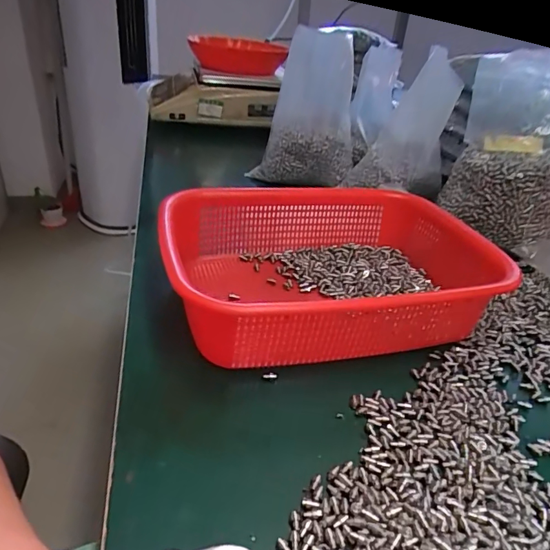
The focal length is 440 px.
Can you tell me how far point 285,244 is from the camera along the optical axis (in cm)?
50.0

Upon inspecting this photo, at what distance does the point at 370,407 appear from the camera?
12.38 inches

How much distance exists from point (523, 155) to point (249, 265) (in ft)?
1.091

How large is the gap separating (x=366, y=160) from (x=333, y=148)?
0.056 meters

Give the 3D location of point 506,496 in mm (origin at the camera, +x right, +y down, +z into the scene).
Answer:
(135, 129, 259)

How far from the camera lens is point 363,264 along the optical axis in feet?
1.564

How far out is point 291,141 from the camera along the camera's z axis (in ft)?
2.200

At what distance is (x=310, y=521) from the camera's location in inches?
9.34

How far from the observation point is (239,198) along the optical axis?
18.00 inches

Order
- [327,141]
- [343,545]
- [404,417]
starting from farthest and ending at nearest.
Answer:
[327,141] → [404,417] → [343,545]

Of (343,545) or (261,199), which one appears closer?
(343,545)

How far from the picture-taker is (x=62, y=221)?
2.517m

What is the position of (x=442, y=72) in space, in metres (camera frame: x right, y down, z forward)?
(0.245, -0.296, 0.648)

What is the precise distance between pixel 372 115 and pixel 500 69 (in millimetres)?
270

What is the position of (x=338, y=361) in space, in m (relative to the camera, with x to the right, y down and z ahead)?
(0.050, 0.068, 0.350)

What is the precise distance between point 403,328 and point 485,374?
7.9cm

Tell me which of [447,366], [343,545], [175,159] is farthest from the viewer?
[175,159]

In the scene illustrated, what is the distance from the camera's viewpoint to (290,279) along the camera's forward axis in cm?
45.0

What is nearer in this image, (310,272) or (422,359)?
(422,359)

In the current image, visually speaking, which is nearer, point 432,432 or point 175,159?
point 432,432

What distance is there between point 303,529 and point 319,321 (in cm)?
12.8

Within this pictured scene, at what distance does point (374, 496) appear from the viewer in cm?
25.3

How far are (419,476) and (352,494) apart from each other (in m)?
0.045
